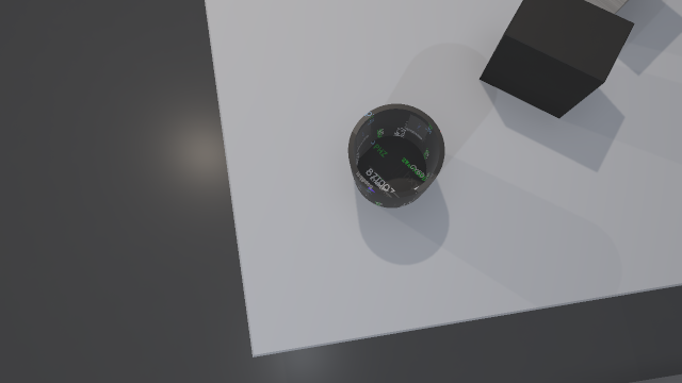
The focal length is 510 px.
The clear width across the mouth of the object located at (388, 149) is 2.6 in.
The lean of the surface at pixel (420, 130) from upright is 1°.
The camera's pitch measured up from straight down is 10°.
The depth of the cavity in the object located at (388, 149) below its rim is 2.9 in.
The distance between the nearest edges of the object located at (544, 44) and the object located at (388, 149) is 3.2 in.
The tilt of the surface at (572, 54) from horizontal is 0°.
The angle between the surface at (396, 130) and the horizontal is 88°.
